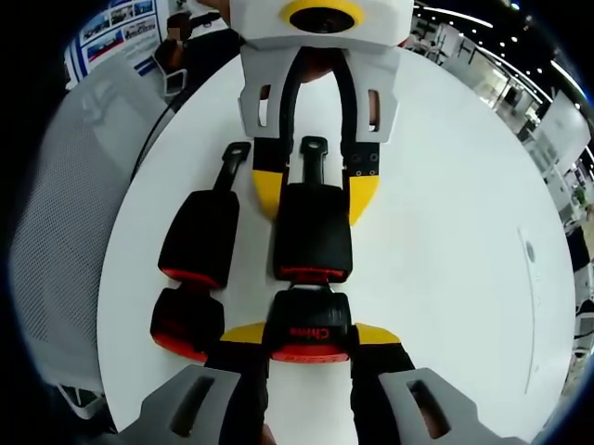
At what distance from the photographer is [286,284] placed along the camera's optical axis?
0.474 ft

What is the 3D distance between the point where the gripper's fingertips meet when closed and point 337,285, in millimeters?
36

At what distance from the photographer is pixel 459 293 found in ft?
0.47

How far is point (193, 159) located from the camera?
0.20 meters

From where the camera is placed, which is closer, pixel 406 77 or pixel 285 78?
pixel 285 78

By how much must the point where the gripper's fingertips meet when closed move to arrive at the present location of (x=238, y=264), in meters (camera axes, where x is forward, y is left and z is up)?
(0.024, 0.055, 0.034)

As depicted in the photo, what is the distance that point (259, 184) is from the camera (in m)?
0.14

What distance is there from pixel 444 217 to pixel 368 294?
0.421ft

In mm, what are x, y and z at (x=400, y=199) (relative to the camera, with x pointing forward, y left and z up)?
(184, -100, 31)

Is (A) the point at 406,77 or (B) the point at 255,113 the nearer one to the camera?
(B) the point at 255,113

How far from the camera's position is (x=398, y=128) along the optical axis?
0.24 m

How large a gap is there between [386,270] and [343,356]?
0.08m

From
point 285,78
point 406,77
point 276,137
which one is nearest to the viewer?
point 285,78

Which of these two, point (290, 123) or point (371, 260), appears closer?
point (290, 123)

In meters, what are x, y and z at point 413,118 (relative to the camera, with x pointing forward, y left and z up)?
(0.265, -0.194, 0.197)

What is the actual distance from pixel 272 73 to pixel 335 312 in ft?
0.50

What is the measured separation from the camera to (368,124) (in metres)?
0.11

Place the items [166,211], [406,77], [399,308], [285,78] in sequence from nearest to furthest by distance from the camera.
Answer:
1. [285,78]
2. [399,308]
3. [166,211]
4. [406,77]

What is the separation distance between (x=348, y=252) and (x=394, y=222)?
0.07 m

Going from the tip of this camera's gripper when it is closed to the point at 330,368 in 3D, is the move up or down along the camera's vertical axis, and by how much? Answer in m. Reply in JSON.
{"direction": "down", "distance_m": 0.040}

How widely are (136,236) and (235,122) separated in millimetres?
192

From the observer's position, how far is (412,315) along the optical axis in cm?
13.6

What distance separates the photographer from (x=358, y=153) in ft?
0.41

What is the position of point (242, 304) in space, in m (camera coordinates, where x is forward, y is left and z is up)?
(0.137, 0.046, -0.056)

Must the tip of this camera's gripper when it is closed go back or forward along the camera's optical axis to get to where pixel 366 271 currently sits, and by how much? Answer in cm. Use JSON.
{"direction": "forward", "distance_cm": 2.6}

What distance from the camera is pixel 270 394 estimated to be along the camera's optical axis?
107 millimetres

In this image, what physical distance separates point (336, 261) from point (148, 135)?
1.052 feet
